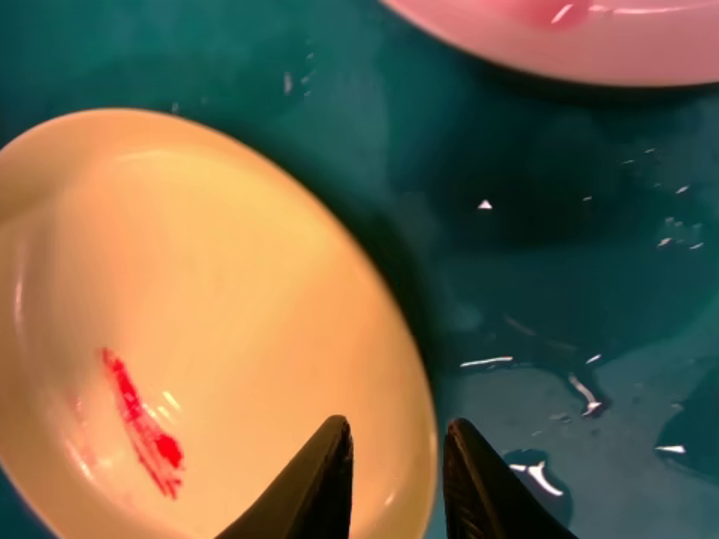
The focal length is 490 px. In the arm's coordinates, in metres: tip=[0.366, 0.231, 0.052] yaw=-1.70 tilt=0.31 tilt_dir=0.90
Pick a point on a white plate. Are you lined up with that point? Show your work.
White plate: at (176, 321)
Spot straight below the gripper: (445, 335)
Error right in the image ≈ -0.097 m
Error up in the image ≈ -0.007 m, after correcting for the viewing angle (in raw pixels, the point is above the landing spot)
Image right, in the arm's axes = (cos(yaw), sin(yaw)) = (cos(-1.70), sin(-1.70)) = (-0.129, -0.992)
Image up, in the arm's axes = (-sin(yaw), cos(yaw)) = (0.992, -0.129)
Move = error right · image right + error up · image up = -0.097 · (-0.129, -0.992) + (-0.007) · (0.992, -0.129) = (0.006, 0.097) m
New position = tip + move = (0.366, 0.231) + (0.006, 0.097) = (0.372, 0.328) m
Length of the move = √(0.006² + 0.097²) = 0.097 m
Lined up (within 0.02 m)? 0.097 ≥ 0.02, so no
